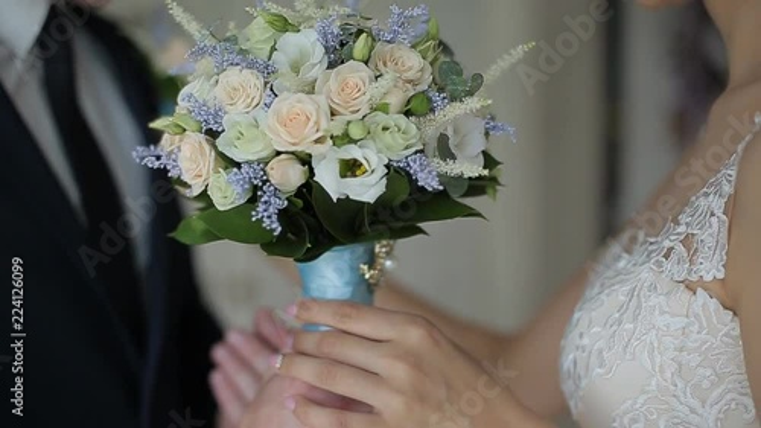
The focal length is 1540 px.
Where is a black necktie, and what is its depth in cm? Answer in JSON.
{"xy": [92, 177], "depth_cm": 137.6}
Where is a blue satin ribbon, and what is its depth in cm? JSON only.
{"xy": [338, 276], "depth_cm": 129.6}
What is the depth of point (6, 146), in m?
1.29
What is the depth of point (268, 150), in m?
1.18
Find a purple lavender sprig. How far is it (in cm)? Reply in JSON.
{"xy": [230, 58], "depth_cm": 120.1}
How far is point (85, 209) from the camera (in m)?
1.37
